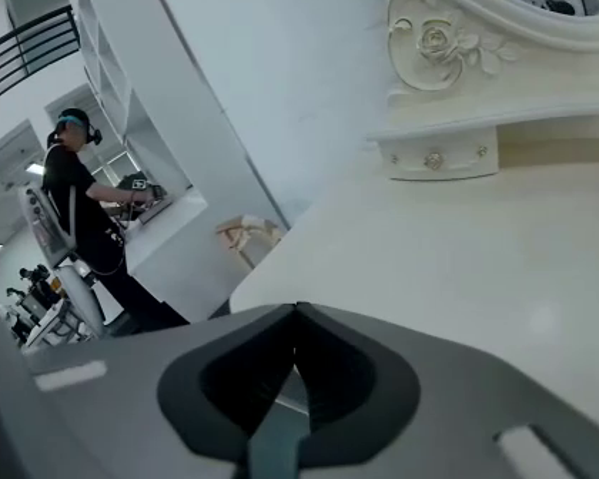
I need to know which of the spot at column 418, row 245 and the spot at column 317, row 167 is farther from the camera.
The spot at column 317, row 167
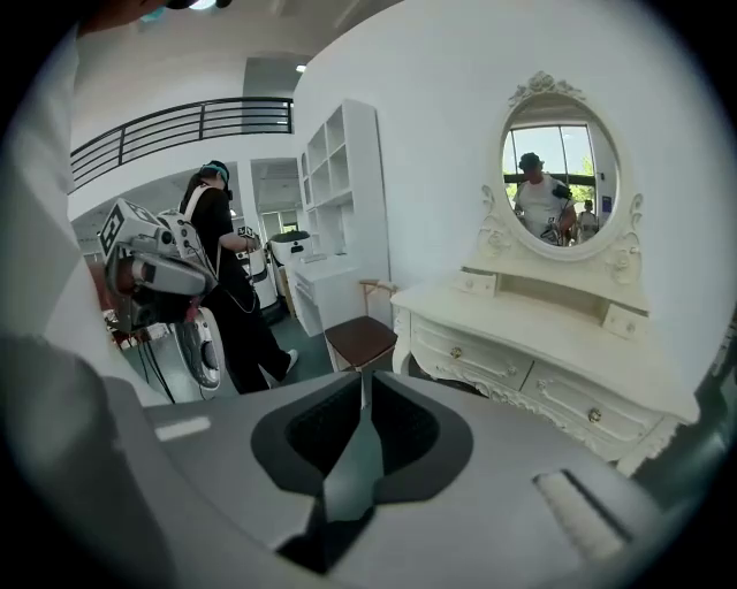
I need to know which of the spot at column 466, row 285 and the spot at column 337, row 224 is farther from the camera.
The spot at column 337, row 224
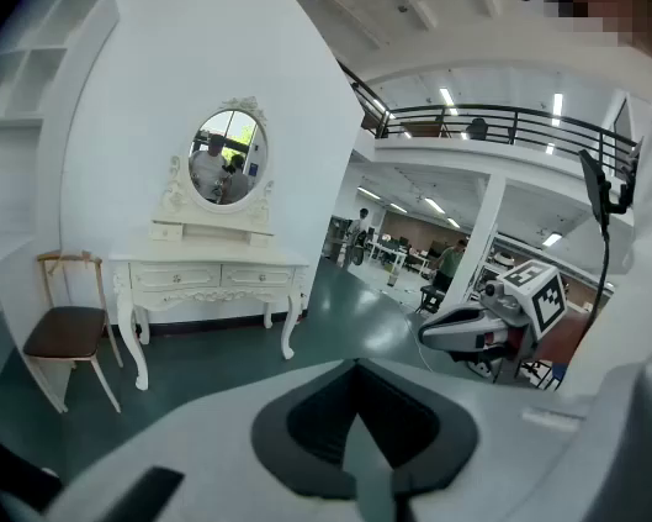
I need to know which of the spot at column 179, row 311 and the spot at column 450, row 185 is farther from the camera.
The spot at column 450, row 185
